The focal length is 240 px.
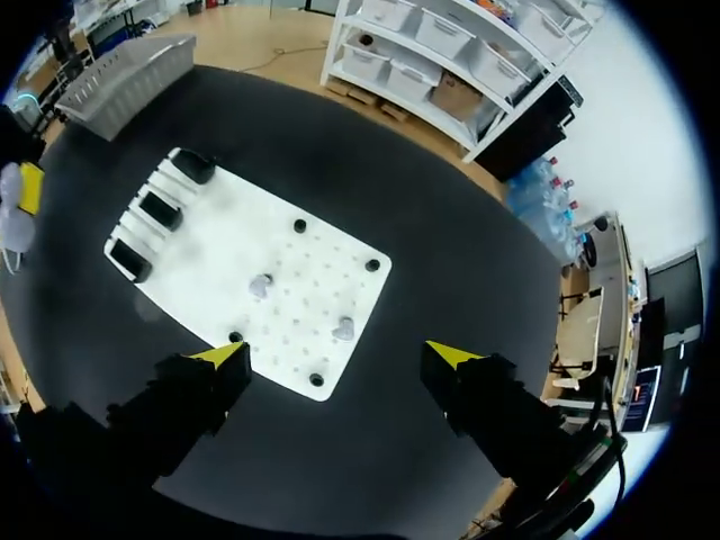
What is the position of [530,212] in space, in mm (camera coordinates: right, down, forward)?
(1170, -322, 1149)

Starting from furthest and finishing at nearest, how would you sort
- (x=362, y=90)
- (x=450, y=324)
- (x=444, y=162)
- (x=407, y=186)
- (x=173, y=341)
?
(x=362, y=90) → (x=444, y=162) → (x=407, y=186) → (x=450, y=324) → (x=173, y=341)

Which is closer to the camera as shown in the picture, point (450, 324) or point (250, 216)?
point (250, 216)

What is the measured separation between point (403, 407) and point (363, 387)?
53 millimetres

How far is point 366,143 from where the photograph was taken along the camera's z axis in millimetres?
283

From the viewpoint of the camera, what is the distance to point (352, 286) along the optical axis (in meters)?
0.227

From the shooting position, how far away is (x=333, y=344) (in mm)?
209

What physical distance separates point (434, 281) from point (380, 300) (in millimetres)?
71

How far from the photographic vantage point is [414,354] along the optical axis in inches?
9.04

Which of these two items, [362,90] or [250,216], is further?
[362,90]

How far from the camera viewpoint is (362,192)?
0.261 m

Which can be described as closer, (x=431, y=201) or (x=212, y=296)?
(x=212, y=296)

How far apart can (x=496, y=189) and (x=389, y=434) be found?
1.762 metres

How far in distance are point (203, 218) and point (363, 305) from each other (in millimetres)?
183

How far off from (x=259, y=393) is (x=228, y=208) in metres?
0.182

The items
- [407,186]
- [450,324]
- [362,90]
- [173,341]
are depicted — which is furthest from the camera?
[362,90]

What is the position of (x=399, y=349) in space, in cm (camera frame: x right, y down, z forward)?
(5.5, 8.8, 22.8)

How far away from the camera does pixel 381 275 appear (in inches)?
9.32

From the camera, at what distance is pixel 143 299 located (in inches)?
6.96

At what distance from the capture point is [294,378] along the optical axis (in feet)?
0.632

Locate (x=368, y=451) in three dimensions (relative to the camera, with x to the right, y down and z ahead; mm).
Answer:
(24, 200, 193)

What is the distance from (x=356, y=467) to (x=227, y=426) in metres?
0.140

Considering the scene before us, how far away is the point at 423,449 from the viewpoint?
205 millimetres
